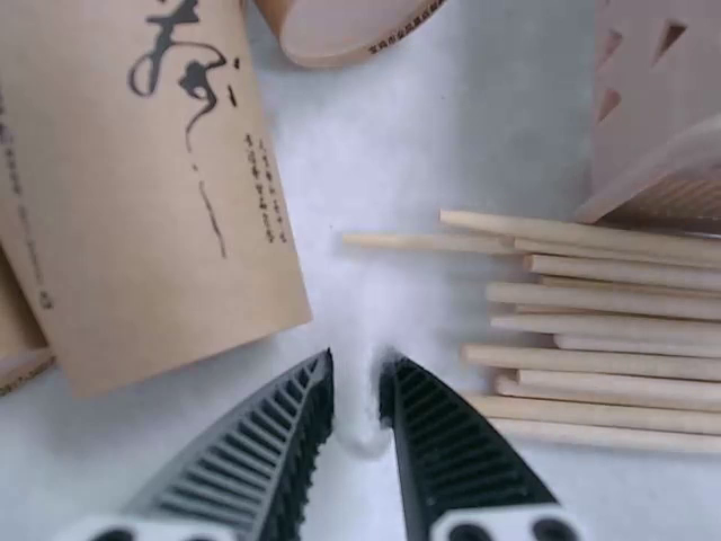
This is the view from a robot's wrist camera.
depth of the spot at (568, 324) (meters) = 0.144
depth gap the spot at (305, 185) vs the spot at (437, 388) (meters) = 0.037
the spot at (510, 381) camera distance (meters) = 0.146
